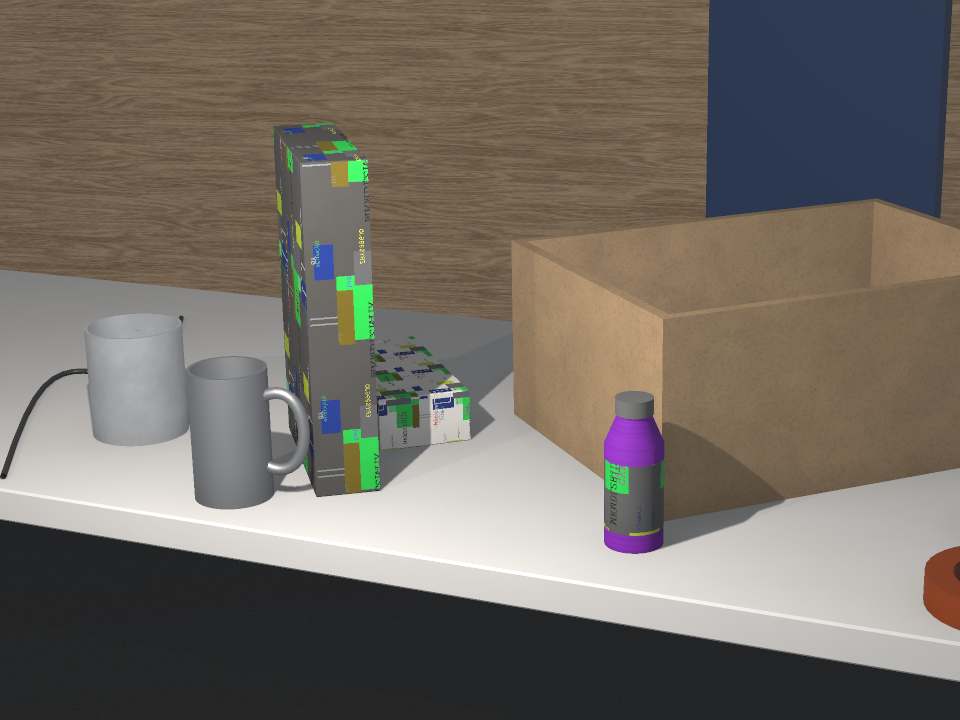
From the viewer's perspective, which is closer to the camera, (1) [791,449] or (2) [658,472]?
(2) [658,472]

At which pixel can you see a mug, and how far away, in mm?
(136, 379), 1645 mm

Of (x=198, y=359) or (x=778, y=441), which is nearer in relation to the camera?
(x=778, y=441)

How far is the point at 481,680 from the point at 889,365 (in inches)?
56.20

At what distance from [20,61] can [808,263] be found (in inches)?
137.93

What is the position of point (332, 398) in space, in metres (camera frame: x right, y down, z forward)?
(-0.123, 0.032, 1.508)

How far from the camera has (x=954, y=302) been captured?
1.52 m

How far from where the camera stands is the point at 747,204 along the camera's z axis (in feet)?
12.58

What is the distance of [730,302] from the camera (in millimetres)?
1776

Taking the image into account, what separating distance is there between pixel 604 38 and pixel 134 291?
2473 mm

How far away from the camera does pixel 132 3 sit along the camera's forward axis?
15.522 feet

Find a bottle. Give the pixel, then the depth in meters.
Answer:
[634, 477], 1.384 meters

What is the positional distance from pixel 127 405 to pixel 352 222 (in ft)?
1.06

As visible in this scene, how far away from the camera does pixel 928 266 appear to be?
1.74 m

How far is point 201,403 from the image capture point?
1.49 meters

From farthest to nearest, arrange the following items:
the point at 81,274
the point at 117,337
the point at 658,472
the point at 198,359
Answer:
the point at 81,274, the point at 198,359, the point at 117,337, the point at 658,472

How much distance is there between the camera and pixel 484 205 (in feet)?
15.27

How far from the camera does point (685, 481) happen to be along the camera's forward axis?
1462 millimetres

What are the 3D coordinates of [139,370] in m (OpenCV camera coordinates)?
(-0.309, 0.010, 1.643)
